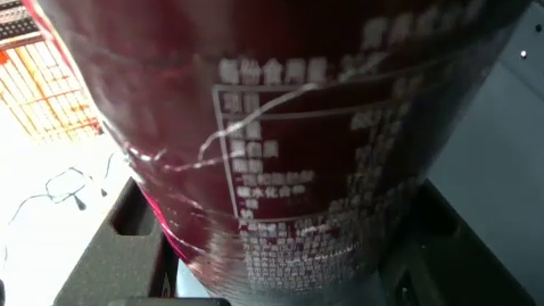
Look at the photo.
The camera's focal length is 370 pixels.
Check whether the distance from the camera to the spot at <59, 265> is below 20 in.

no

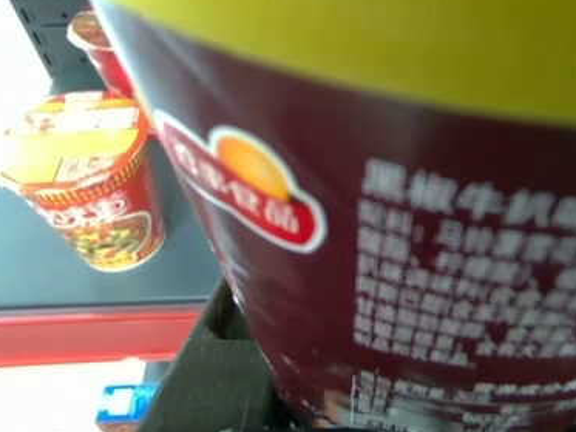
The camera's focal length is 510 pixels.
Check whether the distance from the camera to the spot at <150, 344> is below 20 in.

yes

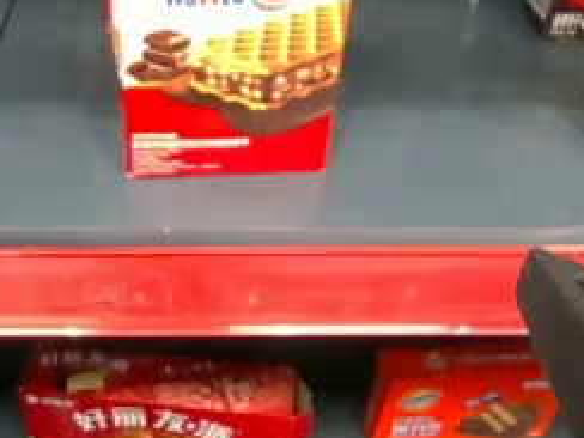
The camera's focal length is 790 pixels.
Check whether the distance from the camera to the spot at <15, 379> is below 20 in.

no

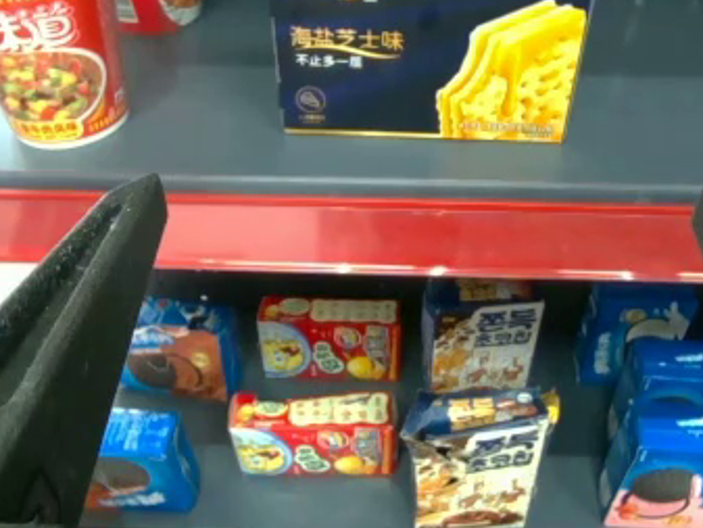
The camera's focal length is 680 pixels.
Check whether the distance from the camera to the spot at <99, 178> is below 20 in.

yes

